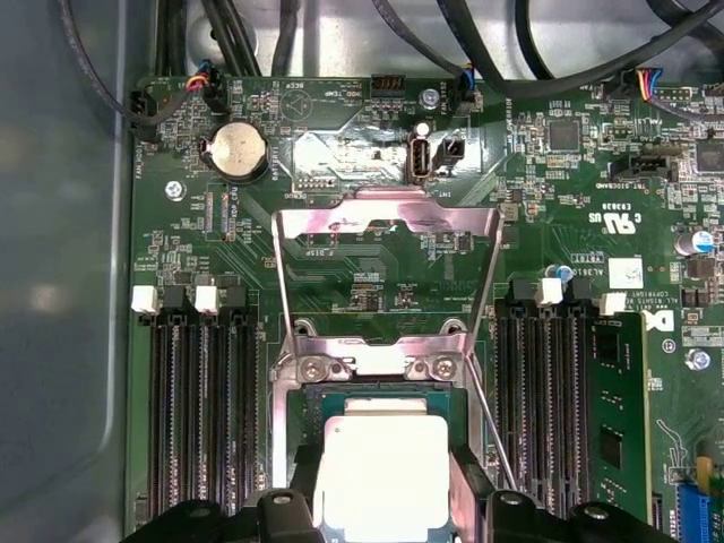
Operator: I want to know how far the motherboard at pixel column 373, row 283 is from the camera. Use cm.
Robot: Estimated at 16.6 centimetres.
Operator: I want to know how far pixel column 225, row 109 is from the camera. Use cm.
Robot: Estimated at 16.4 centimetres.
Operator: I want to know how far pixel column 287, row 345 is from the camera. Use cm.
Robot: Estimated at 16.0 centimetres.
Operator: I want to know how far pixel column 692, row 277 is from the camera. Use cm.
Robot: Estimated at 16.9 centimetres.
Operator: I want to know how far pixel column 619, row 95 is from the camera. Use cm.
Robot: Estimated at 17.0 centimetres.
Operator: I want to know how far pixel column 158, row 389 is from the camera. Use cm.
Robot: Estimated at 15.9 centimetres.
